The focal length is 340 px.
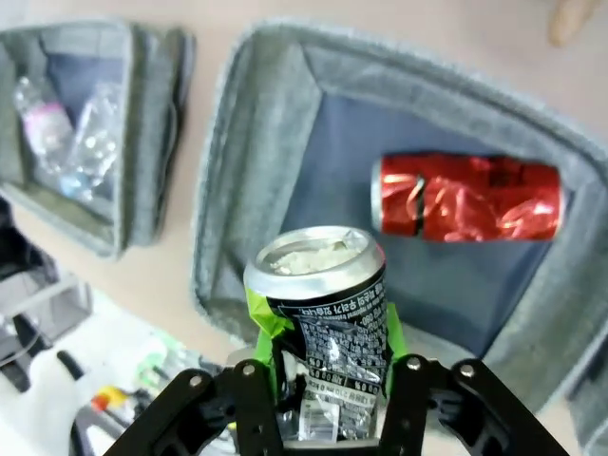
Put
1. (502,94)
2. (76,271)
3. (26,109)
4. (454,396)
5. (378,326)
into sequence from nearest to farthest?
(454,396) < (378,326) < (502,94) < (26,109) < (76,271)

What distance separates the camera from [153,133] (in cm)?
27.1

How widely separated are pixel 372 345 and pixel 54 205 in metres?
0.408

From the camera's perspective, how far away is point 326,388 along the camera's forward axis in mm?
112

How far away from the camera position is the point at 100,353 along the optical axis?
49.5cm

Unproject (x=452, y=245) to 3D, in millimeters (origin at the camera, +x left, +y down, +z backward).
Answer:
(-115, 8, -249)

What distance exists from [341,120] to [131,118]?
16.1 centimetres

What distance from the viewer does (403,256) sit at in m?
0.266

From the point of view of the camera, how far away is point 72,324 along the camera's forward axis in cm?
196.4

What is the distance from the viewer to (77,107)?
1.095 feet

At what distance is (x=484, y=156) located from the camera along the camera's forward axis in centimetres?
22.0

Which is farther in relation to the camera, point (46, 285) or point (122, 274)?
point (46, 285)

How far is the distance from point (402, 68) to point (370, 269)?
174 mm

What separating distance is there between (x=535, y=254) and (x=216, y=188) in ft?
0.791

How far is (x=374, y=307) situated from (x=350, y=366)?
0.86 inches

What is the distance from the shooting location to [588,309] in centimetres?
17.8

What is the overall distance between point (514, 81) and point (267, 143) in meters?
0.193

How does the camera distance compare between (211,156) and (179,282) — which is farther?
(179,282)

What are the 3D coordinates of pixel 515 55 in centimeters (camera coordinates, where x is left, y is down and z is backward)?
(-15.3, -12.9, -19.4)

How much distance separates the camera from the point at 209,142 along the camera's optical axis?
205 millimetres

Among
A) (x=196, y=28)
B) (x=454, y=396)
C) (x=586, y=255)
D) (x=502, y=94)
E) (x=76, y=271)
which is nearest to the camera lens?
(x=454, y=396)

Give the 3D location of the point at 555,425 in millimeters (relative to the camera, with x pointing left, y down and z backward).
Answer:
(-272, 203, -261)
